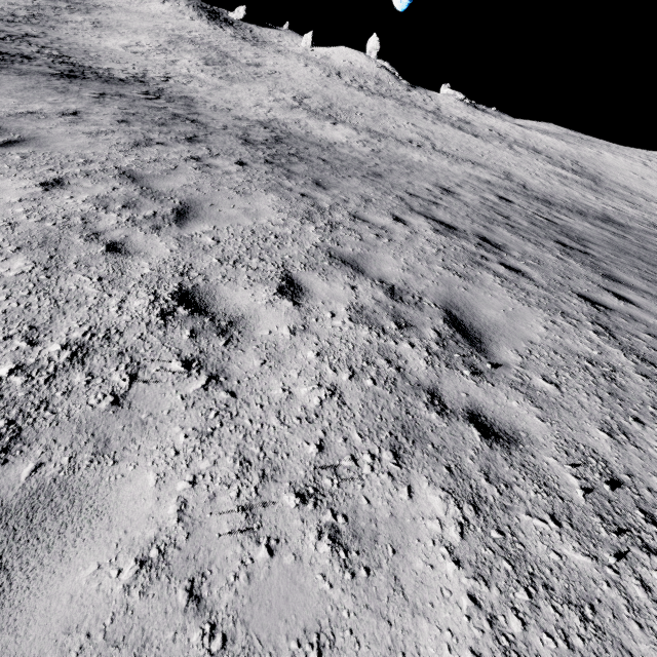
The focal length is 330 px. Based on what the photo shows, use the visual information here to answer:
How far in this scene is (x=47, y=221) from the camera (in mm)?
3891

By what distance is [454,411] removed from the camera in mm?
2588

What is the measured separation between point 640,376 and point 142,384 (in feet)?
15.8

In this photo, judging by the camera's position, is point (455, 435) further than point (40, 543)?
Yes

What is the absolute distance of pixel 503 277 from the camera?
17.0 ft

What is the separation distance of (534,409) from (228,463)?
2.49 m

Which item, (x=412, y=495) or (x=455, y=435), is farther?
(x=455, y=435)

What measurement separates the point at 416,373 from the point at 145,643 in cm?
233

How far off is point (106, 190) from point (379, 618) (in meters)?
6.03

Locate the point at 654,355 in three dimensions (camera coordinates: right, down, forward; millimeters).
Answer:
(3951, 330, 3982)

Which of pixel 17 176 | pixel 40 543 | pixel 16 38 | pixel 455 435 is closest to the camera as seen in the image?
pixel 40 543

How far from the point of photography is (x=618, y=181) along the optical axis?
27109 mm

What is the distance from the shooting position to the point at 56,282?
3020mm

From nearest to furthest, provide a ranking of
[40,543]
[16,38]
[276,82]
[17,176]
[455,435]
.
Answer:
1. [40,543]
2. [455,435]
3. [17,176]
4. [16,38]
5. [276,82]

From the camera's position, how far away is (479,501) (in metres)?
2.01

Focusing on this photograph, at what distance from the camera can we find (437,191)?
11109 millimetres

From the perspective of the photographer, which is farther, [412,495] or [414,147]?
[414,147]

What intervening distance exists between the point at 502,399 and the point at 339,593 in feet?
6.63

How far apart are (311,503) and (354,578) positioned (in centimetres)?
40

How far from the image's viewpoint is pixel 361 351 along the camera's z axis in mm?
2969

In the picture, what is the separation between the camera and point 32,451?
5.92ft

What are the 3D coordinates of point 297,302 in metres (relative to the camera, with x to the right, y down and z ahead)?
(-0.33, -0.27, 3.43)

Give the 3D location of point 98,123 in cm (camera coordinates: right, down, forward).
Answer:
(-579, -515, 826)
